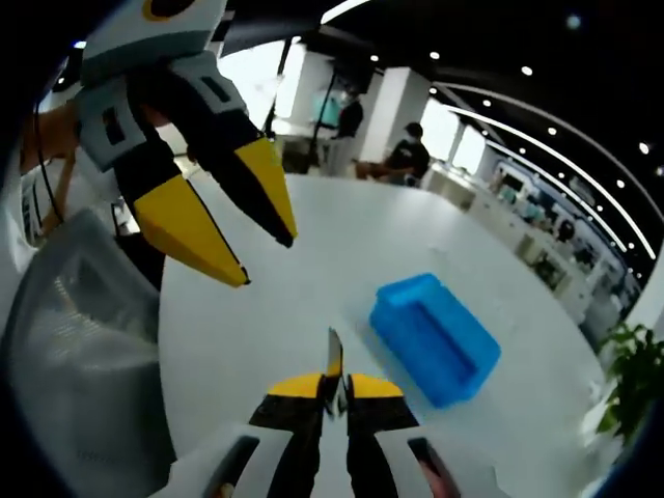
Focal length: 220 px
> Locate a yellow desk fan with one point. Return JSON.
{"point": null}
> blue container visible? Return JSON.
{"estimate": true}
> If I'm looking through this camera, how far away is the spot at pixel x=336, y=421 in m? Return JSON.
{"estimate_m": 0.175}
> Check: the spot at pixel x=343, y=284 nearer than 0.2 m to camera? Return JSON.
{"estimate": false}
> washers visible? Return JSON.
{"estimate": false}
